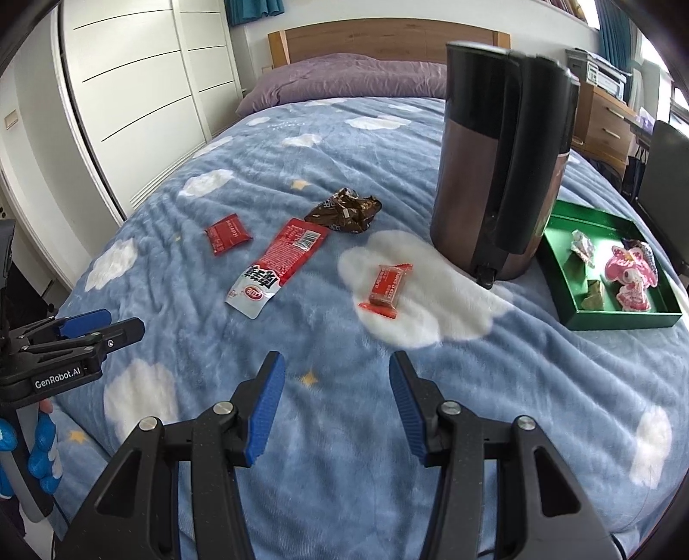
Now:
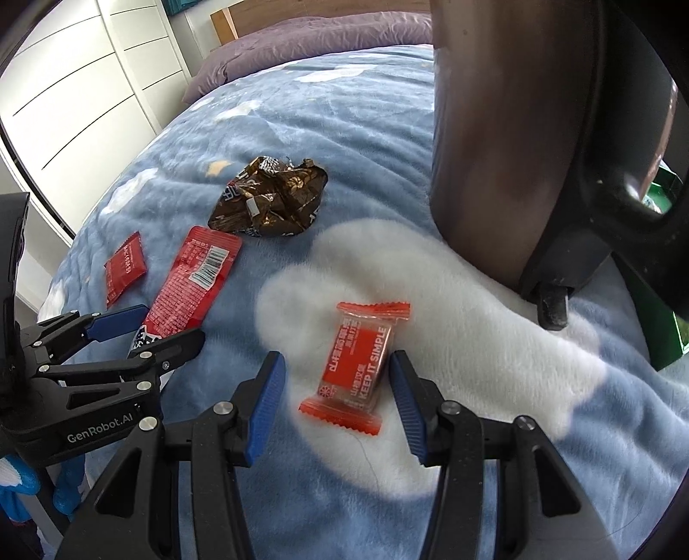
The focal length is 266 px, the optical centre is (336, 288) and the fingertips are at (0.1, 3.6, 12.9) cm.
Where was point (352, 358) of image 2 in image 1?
[385, 282]
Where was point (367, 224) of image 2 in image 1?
[396, 232]
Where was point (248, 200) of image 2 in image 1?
[343, 209]
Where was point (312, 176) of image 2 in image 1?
[373, 204]
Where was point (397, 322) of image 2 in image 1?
[406, 272]
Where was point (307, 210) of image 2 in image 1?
[367, 221]
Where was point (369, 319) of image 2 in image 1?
[394, 268]
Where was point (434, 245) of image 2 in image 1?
[428, 246]
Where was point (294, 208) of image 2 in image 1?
[361, 219]
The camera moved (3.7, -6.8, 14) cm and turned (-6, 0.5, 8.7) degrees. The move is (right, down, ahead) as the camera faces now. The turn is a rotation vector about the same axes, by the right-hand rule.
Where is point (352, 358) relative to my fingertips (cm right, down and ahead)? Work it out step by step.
Match in image 1: (385, 282)
Lens distortion: small
With the camera's turn undone = (385, 282) rotated by (6, -0.5, -8.7) degrees = (379, 247)
Disparity in y = 247 − 358 = -111 px
Pixels from centre = 247 − 288 = -41 px
Depth = (focal length × move down − pixels from centre × move ahead) ÷ disparity = (266 × (-6.8) − (-41) × 14) ÷ (-111) = (-1808.8 − (-574)) ÷ (-111) = -1234.8 ÷ (-111) = 11.1 cm
Right of the camera = (x − centre x) × depth ÷ focal length = (352 − 336) × 11.1 ÷ 266 = 0.7 cm
Down from the camera = (y − centre y) × depth ÷ focal length = (358 − 288) × 11.1 ÷ 266 = 2.9 cm
Offset = (right, down, depth) − fingertips = (0.7, 2.9, 11.1) − (0.1, 3.6, 12.9) = (0.6, -0.7, -1.8) cm
Is that point where the fingertips would close? maybe
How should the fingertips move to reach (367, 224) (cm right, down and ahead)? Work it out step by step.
Match in image 1: (396, 232)
Lens distortion: too large to triangulate
Depth by eye ≈ 15.0 cm
Right of the camera = (x − centre x) × depth ÷ focal length = (367 − 336) × 15.0 ÷ 266 = 1.7 cm
Down from the camera = (y − centre y) × depth ÷ focal length = (224 − 288) × 15.0 ÷ 266 = -3.6 cm
Offset = (right, down, depth) − fingertips = (1.7, -3.6, 15.0) − (0.1, 3.6, 12.9) = (1.6, -7.2, 2.1) cm
Is that point where the fingertips would close? no
